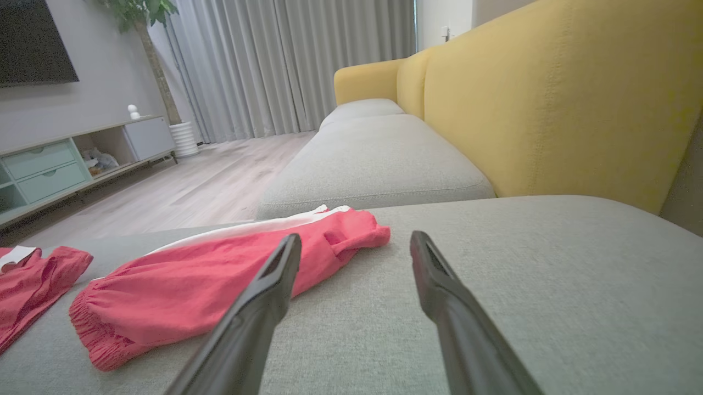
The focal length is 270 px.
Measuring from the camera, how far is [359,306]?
0.232 meters

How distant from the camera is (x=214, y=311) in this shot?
21.7 centimetres

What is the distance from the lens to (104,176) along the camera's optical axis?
6.557ft

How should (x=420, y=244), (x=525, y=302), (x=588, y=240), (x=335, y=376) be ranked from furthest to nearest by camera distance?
(x=588, y=240) > (x=525, y=302) > (x=335, y=376) > (x=420, y=244)

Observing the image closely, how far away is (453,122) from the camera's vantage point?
910 millimetres

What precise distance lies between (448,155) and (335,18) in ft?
10.447

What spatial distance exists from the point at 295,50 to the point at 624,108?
3.496m

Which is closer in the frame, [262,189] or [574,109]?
[574,109]

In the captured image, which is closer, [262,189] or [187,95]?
[262,189]

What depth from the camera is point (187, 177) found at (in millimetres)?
2208

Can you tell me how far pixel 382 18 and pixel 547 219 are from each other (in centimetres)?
350.6

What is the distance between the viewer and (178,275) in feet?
0.756

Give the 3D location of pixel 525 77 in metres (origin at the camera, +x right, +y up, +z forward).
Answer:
(0.317, 0.260, 0.483)

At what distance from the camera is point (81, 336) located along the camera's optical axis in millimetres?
202

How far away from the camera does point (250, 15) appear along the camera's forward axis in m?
3.035

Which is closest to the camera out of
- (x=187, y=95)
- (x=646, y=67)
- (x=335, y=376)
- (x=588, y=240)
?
(x=335, y=376)

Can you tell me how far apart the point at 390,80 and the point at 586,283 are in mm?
2621

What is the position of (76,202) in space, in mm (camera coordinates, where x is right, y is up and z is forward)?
(-2138, 135, 2015)

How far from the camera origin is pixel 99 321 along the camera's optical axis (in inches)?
8.13

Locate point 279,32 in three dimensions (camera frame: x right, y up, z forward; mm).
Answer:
(-841, 2185, 3106)

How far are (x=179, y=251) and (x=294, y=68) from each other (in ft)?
11.703

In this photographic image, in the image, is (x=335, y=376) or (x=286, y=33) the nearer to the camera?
(x=335, y=376)

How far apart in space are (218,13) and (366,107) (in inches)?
99.02
